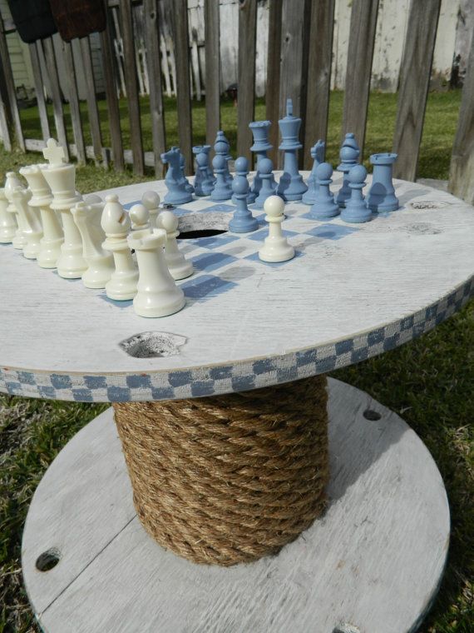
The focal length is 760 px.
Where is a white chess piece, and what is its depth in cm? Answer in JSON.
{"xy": [64, 205], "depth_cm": 56.2}
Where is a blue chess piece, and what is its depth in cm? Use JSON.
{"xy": [290, 160], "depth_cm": 70.4}
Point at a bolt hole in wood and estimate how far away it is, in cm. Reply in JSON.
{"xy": [152, 345], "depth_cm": 46.9}
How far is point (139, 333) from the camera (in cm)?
47.8
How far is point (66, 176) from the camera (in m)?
0.566
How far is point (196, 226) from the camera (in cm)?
66.1
